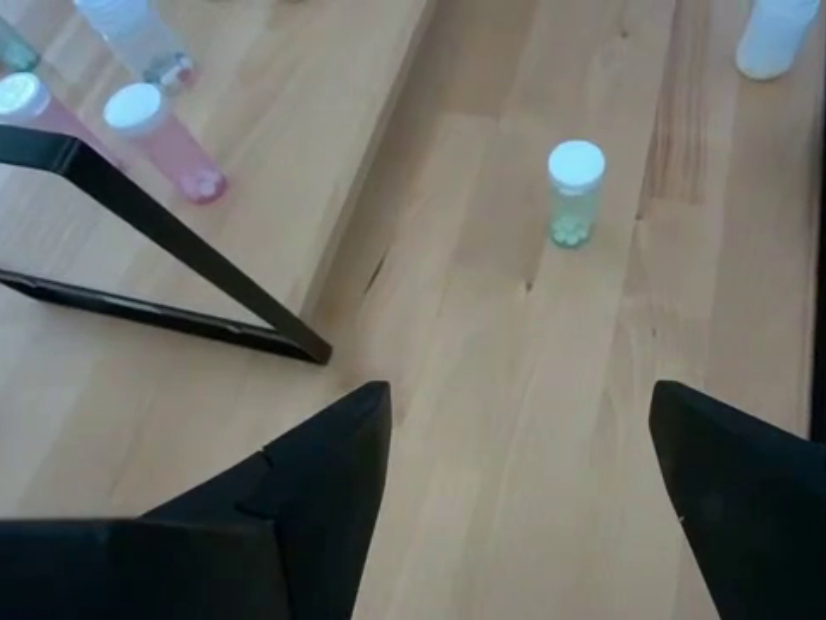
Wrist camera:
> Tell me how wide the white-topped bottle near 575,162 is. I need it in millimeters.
23 mm
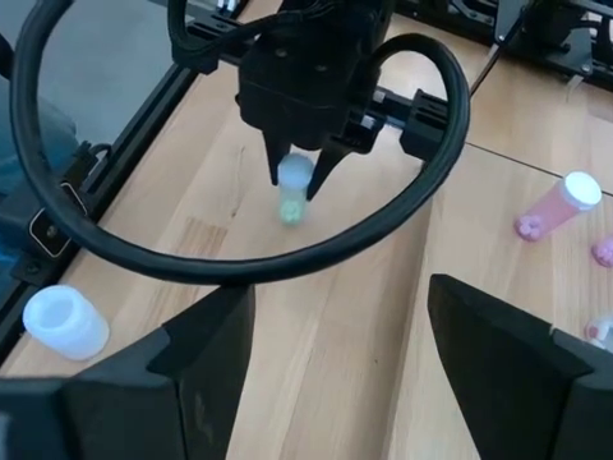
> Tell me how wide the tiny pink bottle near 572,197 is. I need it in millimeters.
23 mm
